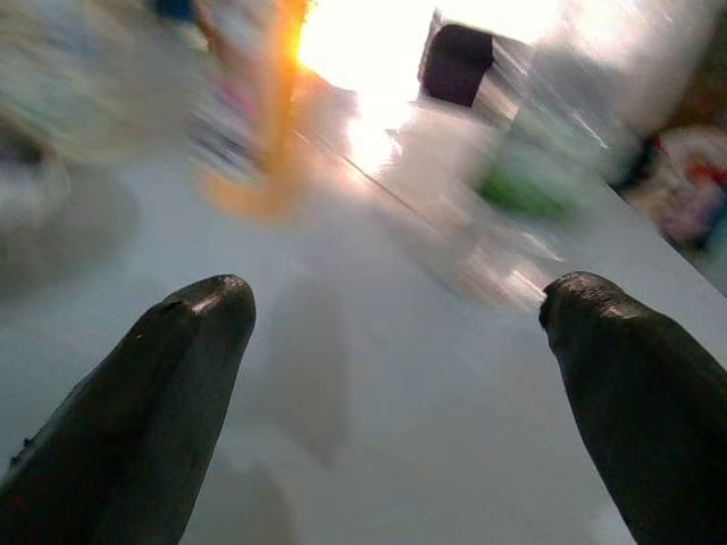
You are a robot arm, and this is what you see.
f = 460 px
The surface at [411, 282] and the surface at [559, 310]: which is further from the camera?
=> The surface at [411, 282].
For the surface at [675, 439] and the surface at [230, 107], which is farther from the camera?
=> The surface at [230, 107].
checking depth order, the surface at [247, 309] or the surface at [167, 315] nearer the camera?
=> The surface at [167, 315].
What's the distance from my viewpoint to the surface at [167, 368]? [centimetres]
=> Roughly 7cm.
